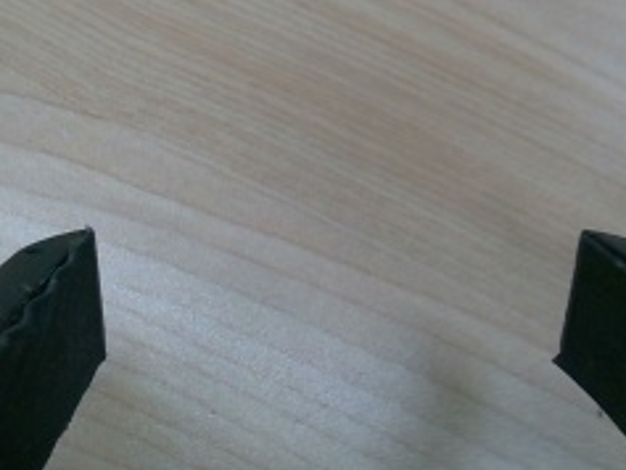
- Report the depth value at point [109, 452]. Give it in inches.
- 4.3 in
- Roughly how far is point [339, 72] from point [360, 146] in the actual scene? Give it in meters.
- 0.024 m
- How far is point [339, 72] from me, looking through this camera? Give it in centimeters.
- 15.5 cm
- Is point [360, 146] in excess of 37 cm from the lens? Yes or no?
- no
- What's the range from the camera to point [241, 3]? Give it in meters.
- 0.160 m
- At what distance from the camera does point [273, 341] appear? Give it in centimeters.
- 12.3 cm
